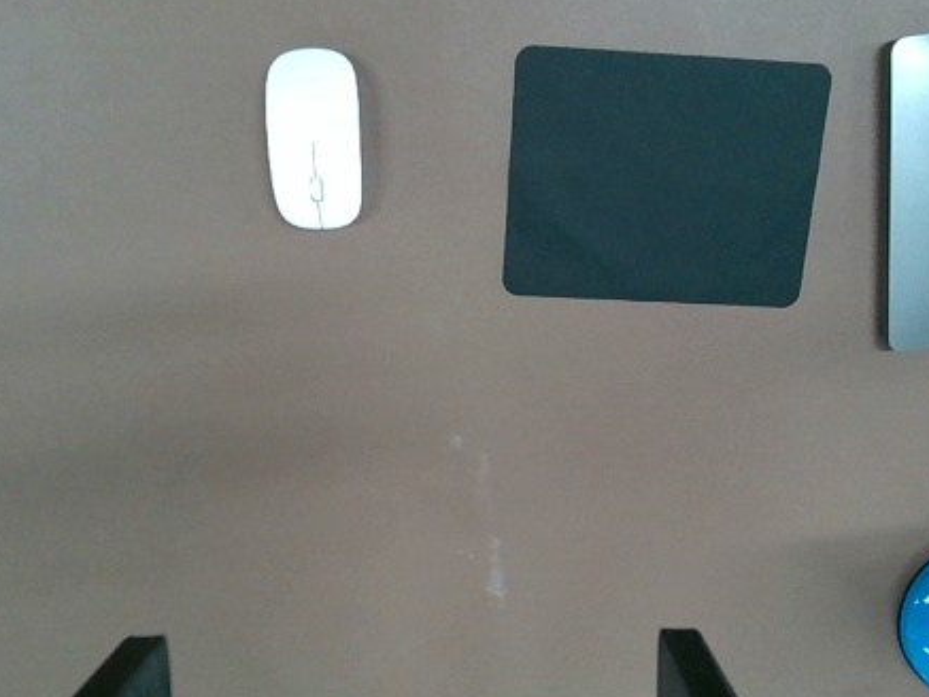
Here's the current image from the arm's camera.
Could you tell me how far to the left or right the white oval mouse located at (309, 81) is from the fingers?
Left by 91 mm
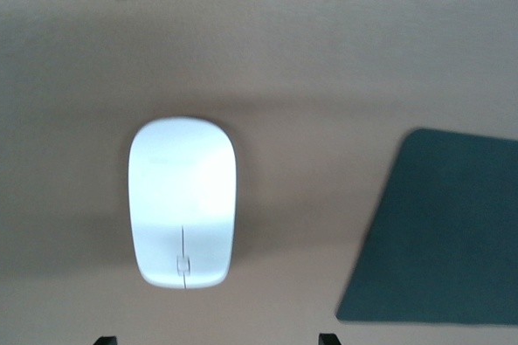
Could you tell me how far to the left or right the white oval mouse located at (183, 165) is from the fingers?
Left by 22 mm
